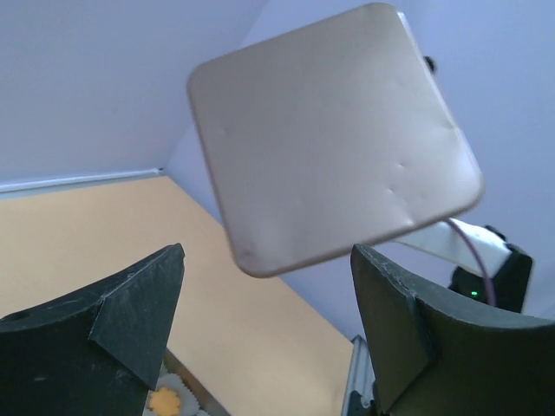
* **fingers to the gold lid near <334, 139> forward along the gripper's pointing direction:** 12 centimeters
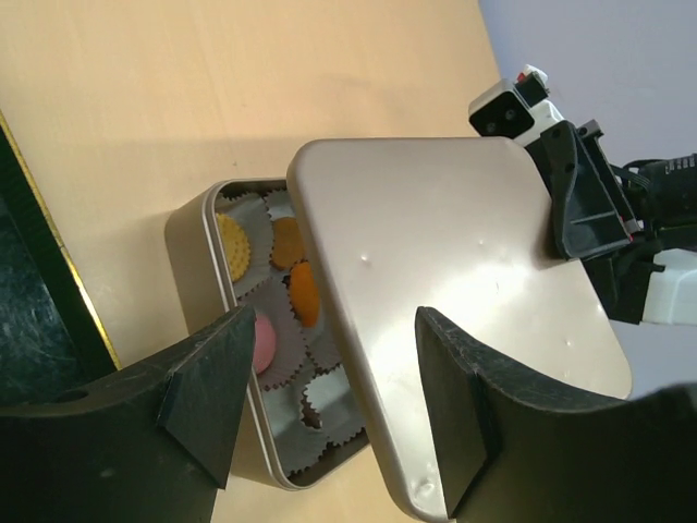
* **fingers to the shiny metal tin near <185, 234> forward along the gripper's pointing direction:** 9 centimeters
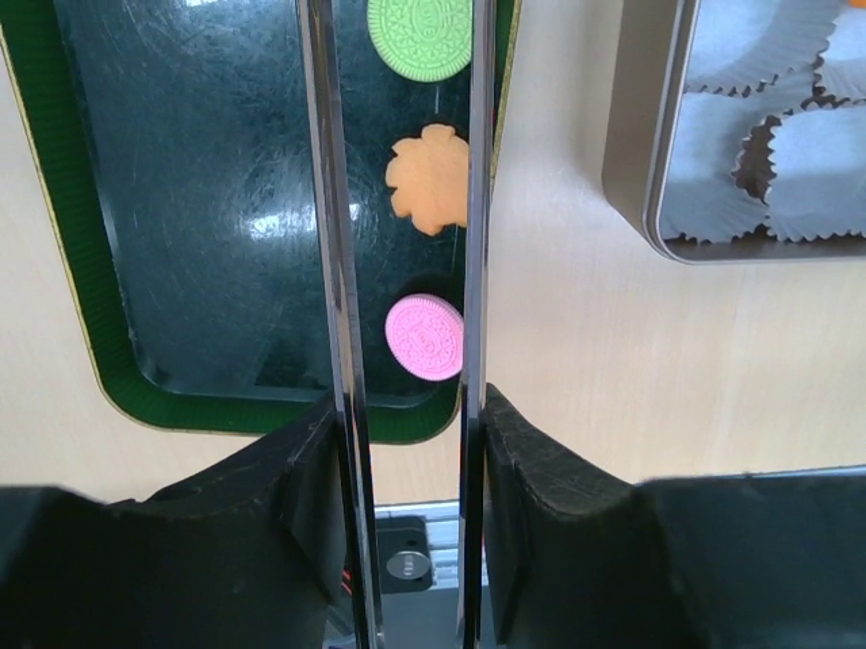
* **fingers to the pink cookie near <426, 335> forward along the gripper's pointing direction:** 8 centimeters
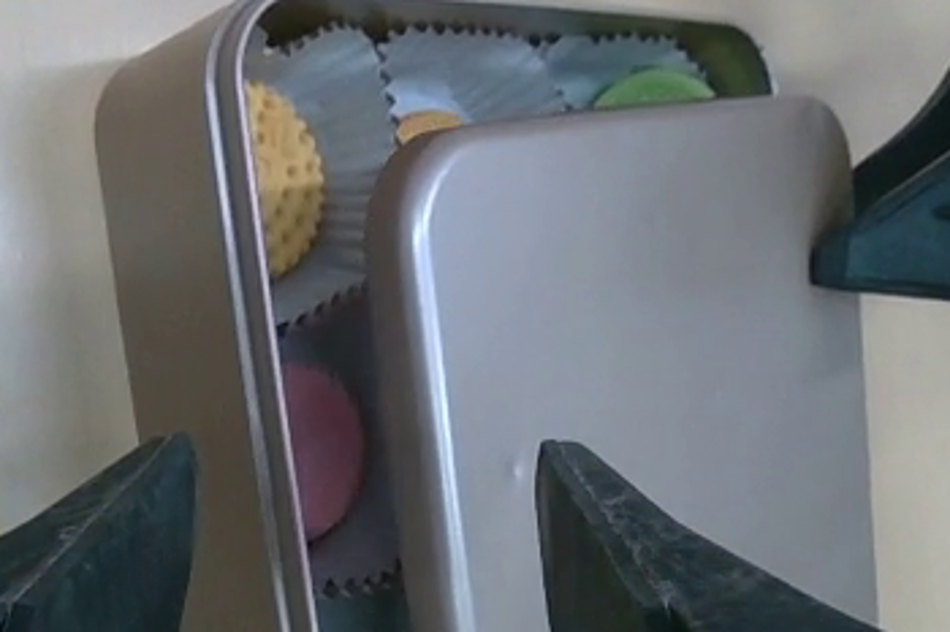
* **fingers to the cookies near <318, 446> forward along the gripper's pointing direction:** 5 centimeters
